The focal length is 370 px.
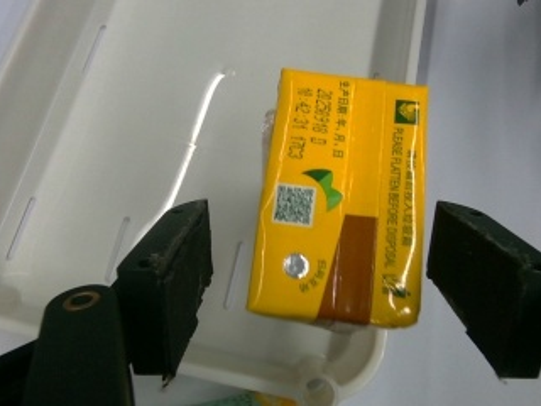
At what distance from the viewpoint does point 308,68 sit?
0.731 ft

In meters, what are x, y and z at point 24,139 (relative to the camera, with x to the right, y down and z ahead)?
(-0.136, -0.035, 0.209)

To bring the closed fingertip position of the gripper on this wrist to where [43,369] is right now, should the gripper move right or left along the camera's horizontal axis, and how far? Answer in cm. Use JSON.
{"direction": "left", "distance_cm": 4.7}

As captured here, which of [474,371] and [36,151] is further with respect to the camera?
[36,151]

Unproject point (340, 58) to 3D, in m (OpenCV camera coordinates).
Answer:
(0.043, -0.089, 0.223)

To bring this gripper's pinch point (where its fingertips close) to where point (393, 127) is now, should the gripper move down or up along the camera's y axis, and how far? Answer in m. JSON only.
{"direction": "up", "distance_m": 0.027}

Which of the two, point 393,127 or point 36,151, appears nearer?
point 393,127

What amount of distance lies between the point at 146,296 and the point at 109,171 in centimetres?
16.2

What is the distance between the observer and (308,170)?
0.304 feet

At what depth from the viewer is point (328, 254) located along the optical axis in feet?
0.284

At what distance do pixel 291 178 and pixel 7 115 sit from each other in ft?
0.588

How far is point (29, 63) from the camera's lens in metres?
0.202

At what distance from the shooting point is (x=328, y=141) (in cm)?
9.5

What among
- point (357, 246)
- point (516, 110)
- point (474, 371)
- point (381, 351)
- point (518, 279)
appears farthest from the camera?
point (516, 110)

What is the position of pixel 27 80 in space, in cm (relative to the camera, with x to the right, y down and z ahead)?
(-13.0, -6.6, 20.3)

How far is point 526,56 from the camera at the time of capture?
0.717 ft

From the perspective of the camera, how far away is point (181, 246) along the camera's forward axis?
0.260ft

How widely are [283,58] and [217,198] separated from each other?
0.097 m

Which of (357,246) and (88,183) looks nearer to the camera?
(357,246)

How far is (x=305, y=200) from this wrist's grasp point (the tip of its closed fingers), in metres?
0.025

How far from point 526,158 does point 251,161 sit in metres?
0.158

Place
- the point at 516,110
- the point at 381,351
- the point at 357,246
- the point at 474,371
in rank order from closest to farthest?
the point at 357,246, the point at 381,351, the point at 474,371, the point at 516,110

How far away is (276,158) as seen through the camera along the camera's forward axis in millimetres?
94

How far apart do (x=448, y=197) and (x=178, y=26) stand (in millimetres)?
195

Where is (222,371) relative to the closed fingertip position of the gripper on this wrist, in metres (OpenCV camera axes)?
(-0.035, 0.060, 0.036)

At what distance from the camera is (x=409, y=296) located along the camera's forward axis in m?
0.084

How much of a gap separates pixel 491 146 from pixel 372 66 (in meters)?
0.083
